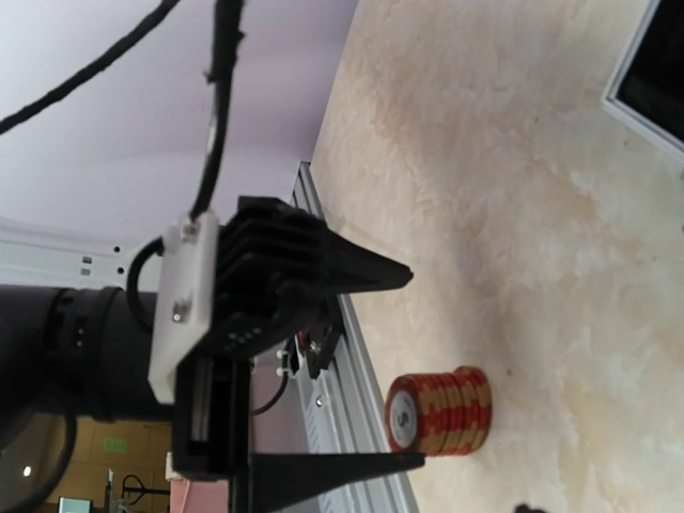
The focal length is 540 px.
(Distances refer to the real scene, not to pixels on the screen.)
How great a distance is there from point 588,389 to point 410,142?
0.23 meters

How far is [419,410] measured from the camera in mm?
232

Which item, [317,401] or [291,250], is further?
[317,401]

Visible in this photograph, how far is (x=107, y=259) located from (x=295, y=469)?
32.0 cm

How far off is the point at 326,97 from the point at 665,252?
0.55 metres

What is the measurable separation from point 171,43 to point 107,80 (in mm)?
91

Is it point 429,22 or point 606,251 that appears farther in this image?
point 429,22

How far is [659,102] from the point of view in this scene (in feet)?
0.41

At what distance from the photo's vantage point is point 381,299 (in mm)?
381

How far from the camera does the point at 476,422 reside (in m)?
0.23

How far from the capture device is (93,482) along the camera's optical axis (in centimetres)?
380.1

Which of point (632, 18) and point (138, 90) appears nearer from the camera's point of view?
point (632, 18)

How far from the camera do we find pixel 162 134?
653 millimetres

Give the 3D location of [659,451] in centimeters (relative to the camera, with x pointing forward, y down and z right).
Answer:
(14.7, 6.0, 9.9)

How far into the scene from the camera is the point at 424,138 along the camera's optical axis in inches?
13.73

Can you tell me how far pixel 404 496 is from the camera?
0.981ft

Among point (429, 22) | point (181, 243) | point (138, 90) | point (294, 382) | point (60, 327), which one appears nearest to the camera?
point (181, 243)

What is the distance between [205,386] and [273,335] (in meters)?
0.07

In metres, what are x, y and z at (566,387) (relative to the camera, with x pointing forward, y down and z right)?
(0.193, 0.049, 0.086)

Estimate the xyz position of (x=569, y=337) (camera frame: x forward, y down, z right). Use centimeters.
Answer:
(19.7, 3.0, 8.8)

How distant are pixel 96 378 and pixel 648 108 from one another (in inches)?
8.28

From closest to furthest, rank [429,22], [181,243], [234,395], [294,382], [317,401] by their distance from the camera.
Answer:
[181,243] < [234,395] < [429,22] < [317,401] < [294,382]

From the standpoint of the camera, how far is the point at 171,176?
2.288 ft
